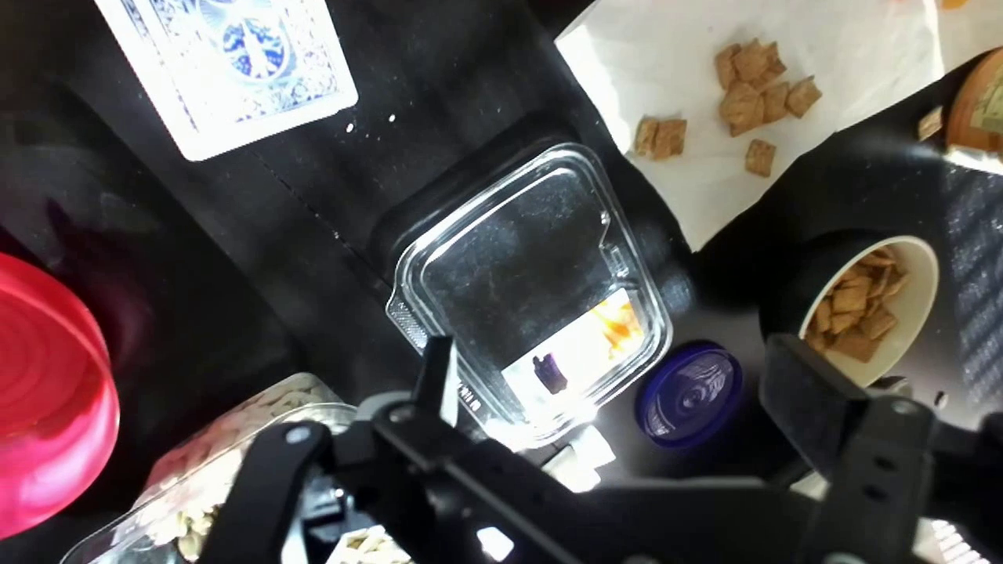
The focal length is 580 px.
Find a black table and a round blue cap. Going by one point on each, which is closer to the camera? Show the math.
Black table: pixel (258, 275), depth ≈ 26.3 cm
Round blue cap: pixel (689, 395), depth ≈ 42.4 cm
Compare the depths: 26.3 < 42.4
Answer: black table
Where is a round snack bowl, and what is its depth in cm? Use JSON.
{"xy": [918, 291], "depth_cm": 37.3}
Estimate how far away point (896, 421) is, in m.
0.11
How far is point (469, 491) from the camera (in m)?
0.09
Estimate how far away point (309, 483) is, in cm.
9.4
